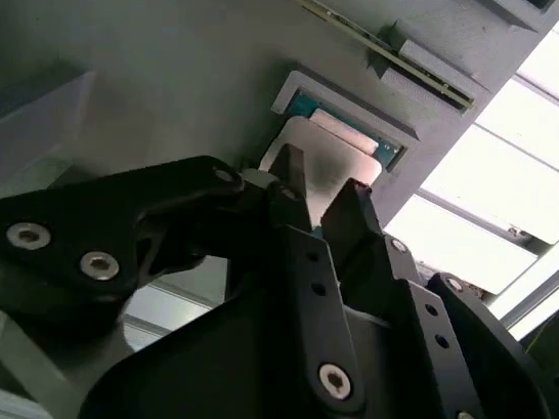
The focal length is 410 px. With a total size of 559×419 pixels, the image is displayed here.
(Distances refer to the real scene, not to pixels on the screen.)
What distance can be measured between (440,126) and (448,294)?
7.8 centimetres

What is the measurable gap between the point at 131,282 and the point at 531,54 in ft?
0.54

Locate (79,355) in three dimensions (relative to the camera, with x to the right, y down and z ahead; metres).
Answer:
(-0.032, 0.023, 0.066)

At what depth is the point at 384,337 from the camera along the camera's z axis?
0.294ft

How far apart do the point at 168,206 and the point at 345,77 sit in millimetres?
94

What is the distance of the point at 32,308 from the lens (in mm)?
65

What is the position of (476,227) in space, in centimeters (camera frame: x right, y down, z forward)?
(9.7, 0.9, 19.6)

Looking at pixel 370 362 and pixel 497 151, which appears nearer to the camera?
pixel 370 362

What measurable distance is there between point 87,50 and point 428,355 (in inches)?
6.22

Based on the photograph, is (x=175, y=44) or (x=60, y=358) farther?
(x=175, y=44)

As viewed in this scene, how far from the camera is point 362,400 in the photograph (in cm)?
6.4

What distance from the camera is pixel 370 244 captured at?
0.420 feet

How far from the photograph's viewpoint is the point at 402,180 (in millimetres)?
176

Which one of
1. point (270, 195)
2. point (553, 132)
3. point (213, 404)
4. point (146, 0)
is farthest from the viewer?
point (553, 132)

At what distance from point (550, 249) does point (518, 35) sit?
0.372ft

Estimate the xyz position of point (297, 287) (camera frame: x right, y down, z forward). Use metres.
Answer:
(0.004, 0.015, 0.080)

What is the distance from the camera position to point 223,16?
0.482 feet

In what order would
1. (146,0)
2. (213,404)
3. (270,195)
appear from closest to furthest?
(213,404) → (270,195) → (146,0)

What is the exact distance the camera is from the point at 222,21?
0.15 meters

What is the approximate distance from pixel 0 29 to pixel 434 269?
0.22 metres

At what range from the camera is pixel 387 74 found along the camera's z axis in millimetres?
131

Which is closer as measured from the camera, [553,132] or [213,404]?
[213,404]

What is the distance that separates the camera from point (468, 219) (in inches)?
7.63
